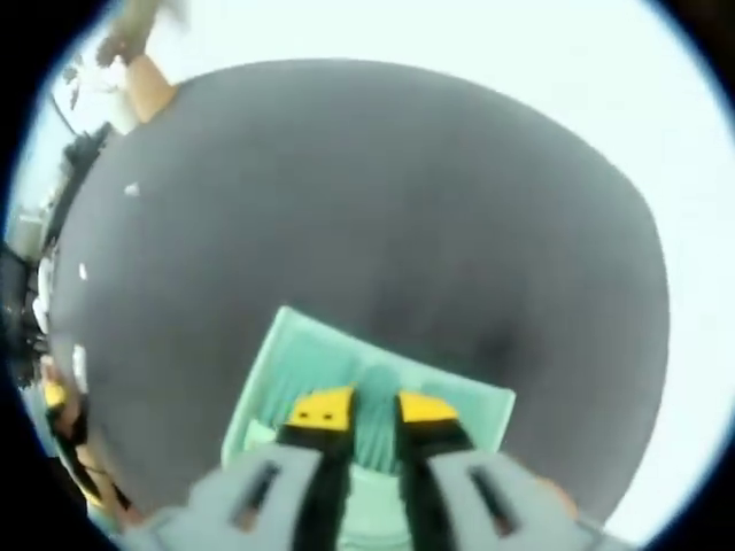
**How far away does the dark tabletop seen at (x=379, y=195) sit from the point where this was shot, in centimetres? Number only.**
14.7

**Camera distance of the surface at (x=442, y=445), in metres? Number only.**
0.063

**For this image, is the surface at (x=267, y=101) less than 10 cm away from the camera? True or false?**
False.

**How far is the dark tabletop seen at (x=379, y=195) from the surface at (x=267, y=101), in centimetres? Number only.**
18.5

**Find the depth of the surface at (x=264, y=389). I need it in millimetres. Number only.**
98

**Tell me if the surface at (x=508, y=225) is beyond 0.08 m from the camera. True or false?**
True.

